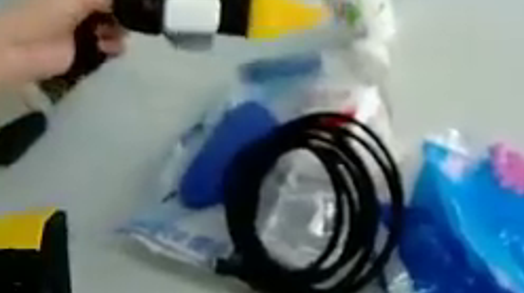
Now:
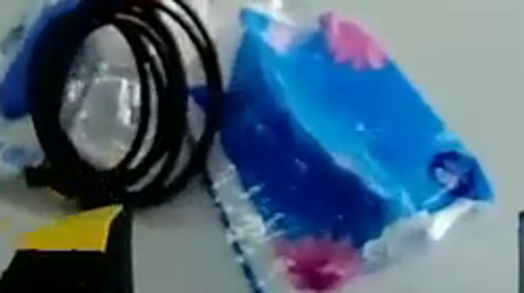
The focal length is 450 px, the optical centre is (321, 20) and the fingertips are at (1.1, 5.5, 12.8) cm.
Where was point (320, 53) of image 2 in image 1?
[488, 180]
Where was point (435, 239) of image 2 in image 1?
out of view
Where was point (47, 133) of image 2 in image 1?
[240, 234]
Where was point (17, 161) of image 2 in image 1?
[205, 250]
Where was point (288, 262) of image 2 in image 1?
out of view
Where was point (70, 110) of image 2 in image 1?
[263, 215]
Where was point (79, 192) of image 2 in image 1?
[265, 285]
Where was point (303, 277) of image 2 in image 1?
out of view
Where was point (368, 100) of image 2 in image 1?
out of view
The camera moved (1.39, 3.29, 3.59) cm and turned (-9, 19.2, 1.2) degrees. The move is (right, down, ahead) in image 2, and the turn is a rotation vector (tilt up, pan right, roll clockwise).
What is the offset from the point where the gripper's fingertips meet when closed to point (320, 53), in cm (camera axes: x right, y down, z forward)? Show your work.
In image 1: (488, 180)
Lens distortion: too large to triangulate
Depth by eye ≈ 20.7 cm
Right of the camera = (x - centre x) × depth / focal length = (320 - 321) × 20.7 / 450 = 0.0 cm
Down from the camera = (y - centre y) × depth / focal length = (53 - 20) × 20.7 / 450 = 1.5 cm
Offset = (right, down, depth) - fingertips = (0.0, 1.5, 20.7) - (1.1, 5.5, 12.8) = (-1.1, -4.0, 7.9) cm
Between the fingers? no
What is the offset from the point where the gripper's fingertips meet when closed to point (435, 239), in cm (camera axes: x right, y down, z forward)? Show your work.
In image 1: out of view, so can't triangulate
Depth by eye ≈ 14.7 cm
Right of the camera ≈ 4.2 cm
Down from the camera ≈ 8.0 cm
Offset = (right, down, depth) - fingertips = (4.2, 8.0, 14.7) - (1.1, 5.5, 12.8) = (3.1, 2.5, 1.9) cm
Between the fingers? no
